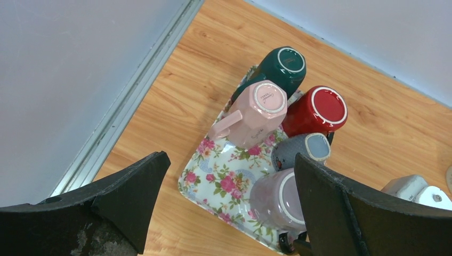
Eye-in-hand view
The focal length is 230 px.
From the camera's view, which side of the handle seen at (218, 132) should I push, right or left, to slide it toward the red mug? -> left
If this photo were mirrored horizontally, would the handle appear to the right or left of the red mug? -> right
